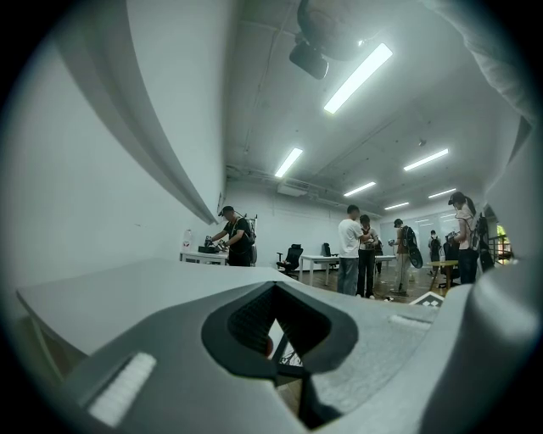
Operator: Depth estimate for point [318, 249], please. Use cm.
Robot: 441 cm.
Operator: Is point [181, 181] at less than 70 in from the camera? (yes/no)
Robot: Yes.
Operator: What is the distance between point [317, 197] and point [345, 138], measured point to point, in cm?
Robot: 227 cm.
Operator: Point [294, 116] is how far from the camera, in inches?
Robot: 79 in.
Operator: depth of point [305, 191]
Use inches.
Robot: 162 in.
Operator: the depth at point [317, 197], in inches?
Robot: 172 in.
